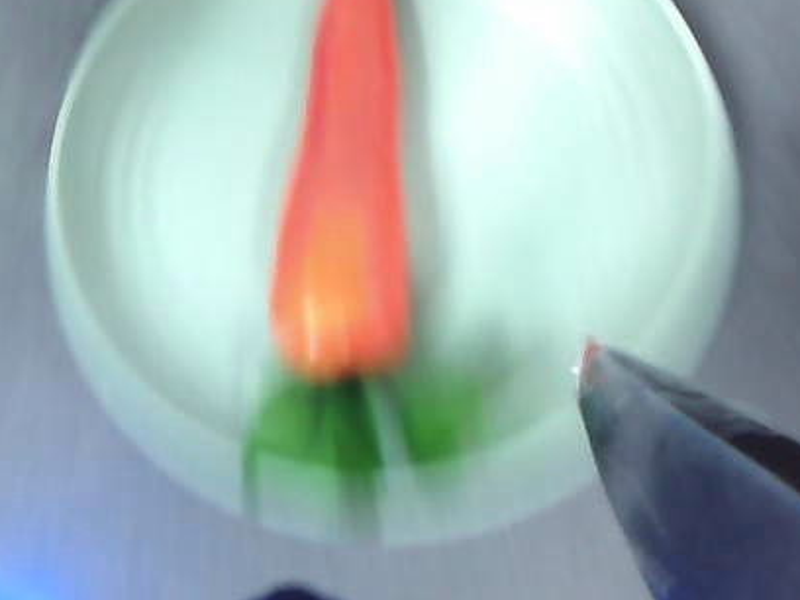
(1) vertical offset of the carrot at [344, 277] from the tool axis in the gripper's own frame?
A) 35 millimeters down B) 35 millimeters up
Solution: A) 35 millimeters down
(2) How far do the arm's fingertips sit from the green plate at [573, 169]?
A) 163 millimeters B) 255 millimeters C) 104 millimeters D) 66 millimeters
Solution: A) 163 millimeters
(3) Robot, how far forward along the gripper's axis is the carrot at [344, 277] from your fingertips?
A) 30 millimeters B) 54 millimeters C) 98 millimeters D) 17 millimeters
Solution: C) 98 millimeters
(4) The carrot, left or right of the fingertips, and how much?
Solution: 18 millimeters right
